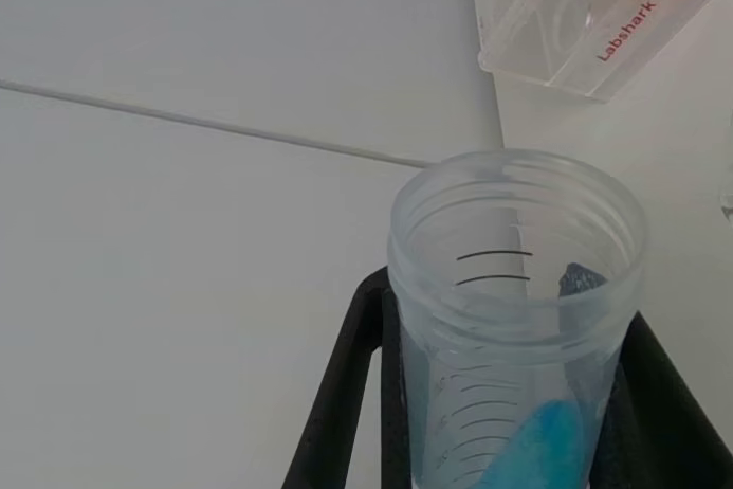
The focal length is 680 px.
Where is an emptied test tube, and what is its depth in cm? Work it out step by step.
Position in the image: (513, 438)
Opposite edges: (405, 385), (610, 385)
Apparent size = 610 - 405 = 205 px
True size ~ 3.0 cm
Distance = focal length * true size / apparent size = 680 * 3.0 / 205 = 10.0 cm
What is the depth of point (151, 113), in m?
0.350
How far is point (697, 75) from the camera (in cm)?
29.0
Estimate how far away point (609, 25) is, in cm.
29.9
